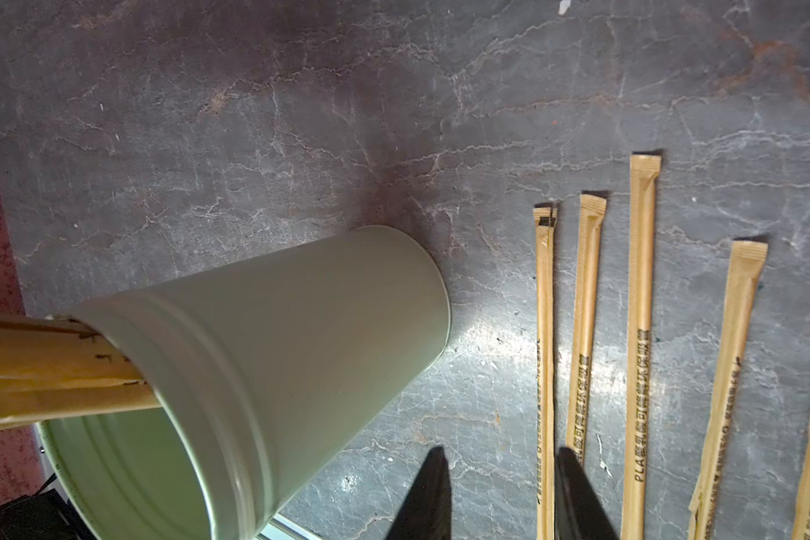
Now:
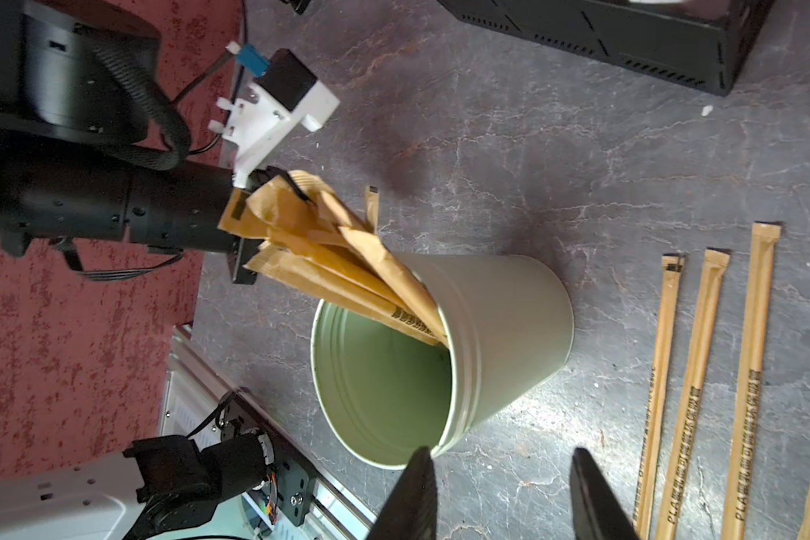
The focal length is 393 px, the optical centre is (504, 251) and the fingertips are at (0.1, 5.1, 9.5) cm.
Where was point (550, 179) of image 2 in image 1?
[392, 122]
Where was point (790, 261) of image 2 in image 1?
[674, 197]
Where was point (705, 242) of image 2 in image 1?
[579, 184]
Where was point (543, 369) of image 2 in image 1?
[416, 362]
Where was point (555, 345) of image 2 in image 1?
[428, 332]
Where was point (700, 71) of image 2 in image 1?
out of view
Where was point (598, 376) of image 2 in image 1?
[484, 353]
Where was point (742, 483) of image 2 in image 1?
[639, 446]
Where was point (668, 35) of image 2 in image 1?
out of view
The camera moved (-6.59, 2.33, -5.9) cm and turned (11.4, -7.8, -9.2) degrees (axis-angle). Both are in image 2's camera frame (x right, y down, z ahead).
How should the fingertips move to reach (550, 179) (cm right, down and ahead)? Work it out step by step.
Match in image 1: (392, 122)
Lens distortion: small
With the camera's turn undone = (392, 122) rotated by (-11.4, 7.8, 9.2) degrees = (466, 195)
Parallax in x = 466 - 550 = -84 px
Pixels from centre = 466 - 504 = -38 px
Depth = (focal length × move right - pixels from centre × move ahead) / parallax = (393 × (-6.59) - (-38) × (-5.9)) / (-84) = (-2589.87 - 224.2) / (-84) = -2814.07 / (-84) = 33.5 cm
Right of the camera ≈ 3.9 cm
Down from the camera ≈ -5.7 cm
Offset = (right, down, depth) - fingertips = (3.9, -5.7, 33.5) - (0.1, 5.1, 9.5) = (3.8, -10.8, 24.0) cm
Between the fingers? no
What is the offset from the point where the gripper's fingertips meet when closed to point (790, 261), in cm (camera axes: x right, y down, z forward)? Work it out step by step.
Match in image 1: (674, 197)
Lens distortion: small
With the camera's turn undone = (674, 197) rotated by (-11.4, 7.8, 9.2) degrees = (742, 309)
Parallax in x = 742 - 790 = -48 px
Pixels from centre = 742 - 504 = 238 px
Depth = (focal length × move right - pixels from centre × move ahead) / parallax = (393 × (-6.59) - 238 × (-5.9)) / (-48) = (-2589.87 - (-1404.2)) / (-48) = -1185.67 / (-48) = 24.7 cm
Right of the camera = (x - centre x) × depth / focal length = (790 - 504) × 24.7 / 393 = 18.0 cm
Down from the camera = (y - centre y) × depth / focal length = (261 - 251) × 24.7 / 393 = 0.6 cm
Offset = (right, down, depth) - fingertips = (18.0, 0.6, 24.7) - (0.1, 5.1, 9.5) = (17.9, -4.5, 15.2) cm
Between the fingers? no
